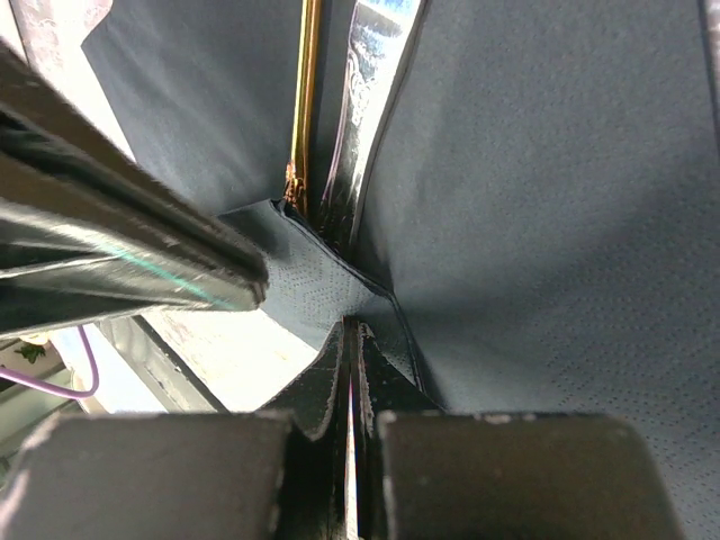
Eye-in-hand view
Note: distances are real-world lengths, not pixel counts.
The distance from point (99,371) to point (325,77) is 0.677 m.
The distance from the camera to point (491,46) is 0.084 m.
In this image, the depth of point (579,399) is roughly 0.108 m.
The distance between the camera and point (99,371) comes out to 0.643 m.
Point (378,108) is at a depth of 0.106 m.
